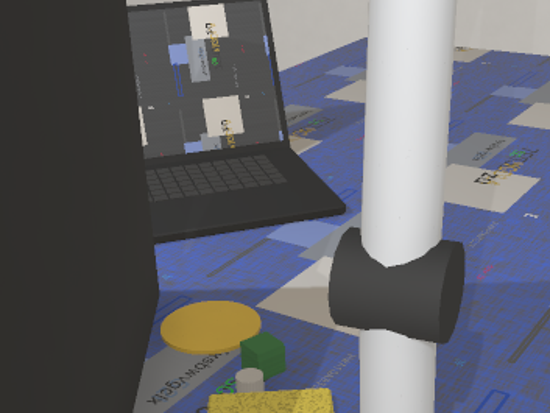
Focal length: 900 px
What is the range offset of the point at (299, 98) behind the cube at pixel (264, 354), in inches? Round it. Answer in a sentence.
The extra depth of the point at (299, 98) over the cube at pixel (264, 354) is 31 inches.
Distance of the point at (349, 155) from the lens, in inches? Round it. Answer in a sentence.
The estimated depth of the point at (349, 155) from the camera is 50 inches.
Not the pixel distance, the real one: how far is the cube at pixel (264, 354) from the point at (474, 334), in inches? Round it. Answer in a sentence.
The actual distance between the cube at pixel (264, 354) and the point at (474, 334) is close to 8 inches.
Is it the point at (430, 234) or the point at (345, 209) that's farther from the camera? Answer in a sentence.
Measured from the camera, the farther of the point at (430, 234) and the point at (345, 209) is the point at (345, 209).
Check which of the point at (474, 334) and the point at (396, 36) is farther from the camera. Answer in a sentence.
Of the point at (474, 334) and the point at (396, 36), the camera is farther from the point at (474, 334).
Tell me how far into the scene the point at (206, 324) sits, measured from the camera. Give it in inches. Round it. Answer in a sentence.
Seen from the camera, the point at (206, 324) lies at a depth of 33 inches.
